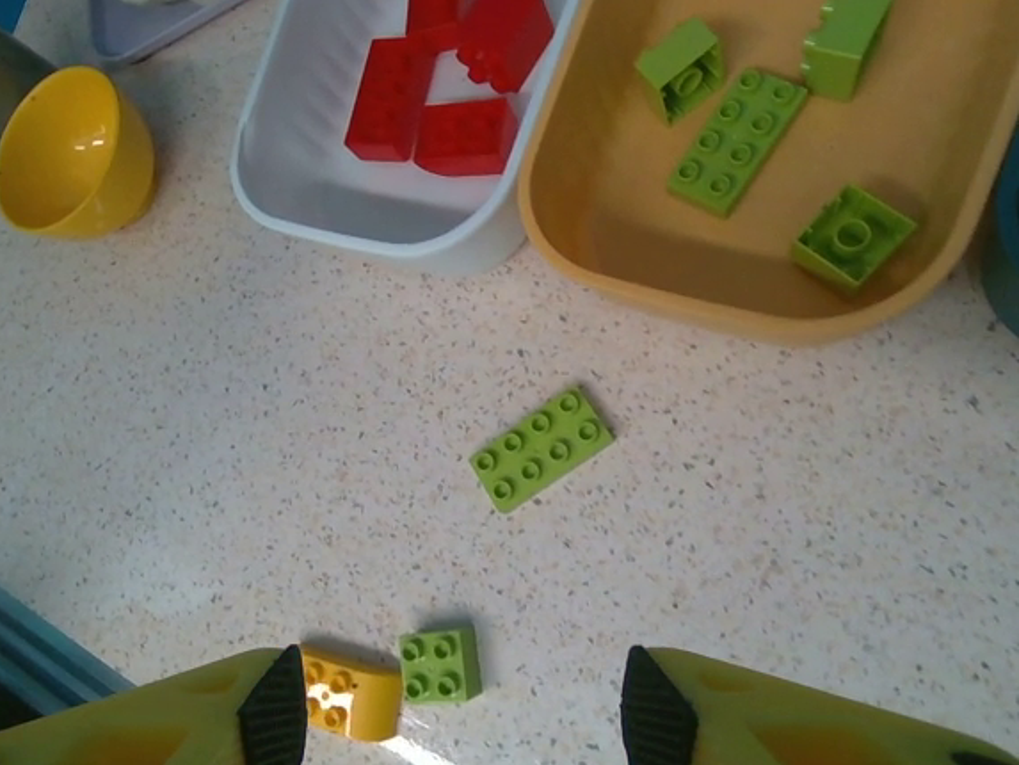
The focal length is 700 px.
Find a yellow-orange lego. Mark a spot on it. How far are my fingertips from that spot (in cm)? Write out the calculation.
Where the fingertips would meet: pixel (462, 682), depth ≈ 9.3 cm
Yellow-orange lego: pixel (353, 696), depth ≈ 33.2 cm
Ahead = object depth − fingertip depth = 33.2 − 9.3 = 23.9 cm
Right of the fingertips ≈ -4.9 cm
Down from the fingertips ≈ 9.6 cm
Distance = √(ahead² + right² + down²) = √(23.9² + (-4.9)² + 9.6²) = 26.2 cm
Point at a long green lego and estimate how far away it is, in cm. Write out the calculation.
Location: (731, 148)
Edge pixels: (694, 203), (779, 78)
Apparent size = √((779 − 694)² + (203 − 78)²) = 151 px
True size ≈ 6.5 cm
Distance from the camera = focal length × true size / apparent size = 700 × 6.5 / 151 = 30.1 cm
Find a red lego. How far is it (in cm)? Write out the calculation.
Location: (468, 139)
Edge pixels: (465, 104), (465, 175)
Apparent size = 175 − 104 = 71 px
True size ≈ 3.6 cm
Distance from the camera = focal length × true size / apparent size = 700 × 3.6 / 71 = 35.5 cm
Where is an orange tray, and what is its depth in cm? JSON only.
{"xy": [922, 136], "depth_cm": 29.0}
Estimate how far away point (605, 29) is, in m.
0.31
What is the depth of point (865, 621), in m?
0.27
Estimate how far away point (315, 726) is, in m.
0.34
